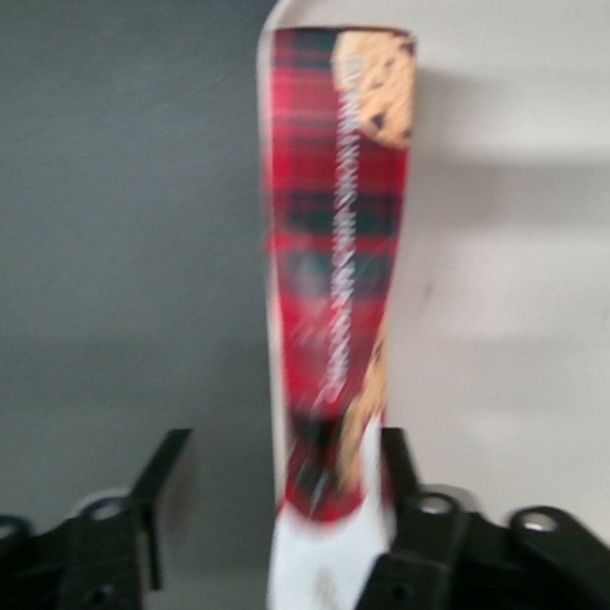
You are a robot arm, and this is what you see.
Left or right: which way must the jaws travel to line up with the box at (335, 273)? Right
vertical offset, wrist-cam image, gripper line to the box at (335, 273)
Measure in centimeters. Up: 5.1 centimetres
